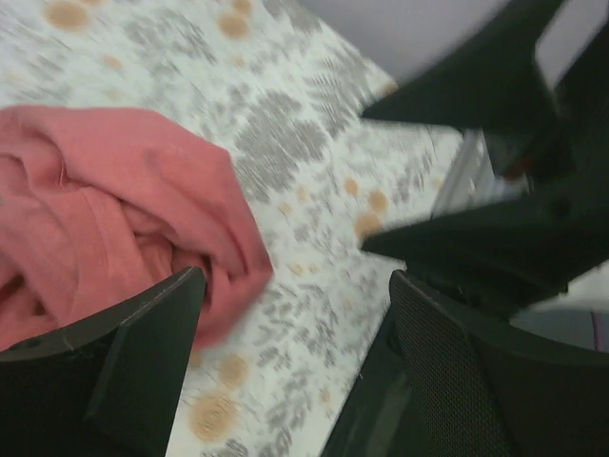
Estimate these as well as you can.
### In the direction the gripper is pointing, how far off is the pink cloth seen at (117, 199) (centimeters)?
Approx. 9.0 centimeters.

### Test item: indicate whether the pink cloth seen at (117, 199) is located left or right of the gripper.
I'm going with left.

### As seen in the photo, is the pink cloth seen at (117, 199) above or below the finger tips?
The pink cloth seen at (117, 199) appears above the finger tips in the photo.

